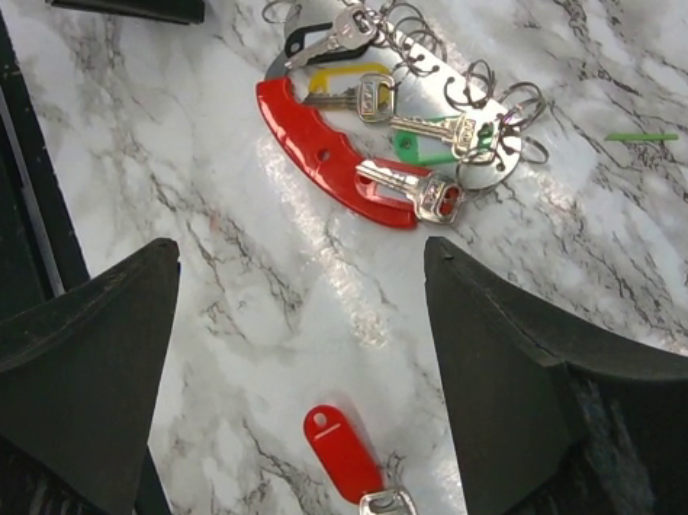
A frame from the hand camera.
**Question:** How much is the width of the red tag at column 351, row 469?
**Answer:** 21 mm

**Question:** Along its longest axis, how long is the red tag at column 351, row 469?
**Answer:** 43 mm

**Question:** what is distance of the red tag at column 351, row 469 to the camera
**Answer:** 259 mm

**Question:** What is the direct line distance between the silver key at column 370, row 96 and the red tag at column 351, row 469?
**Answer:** 178 mm

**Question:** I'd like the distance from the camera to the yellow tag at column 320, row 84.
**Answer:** 308 mm

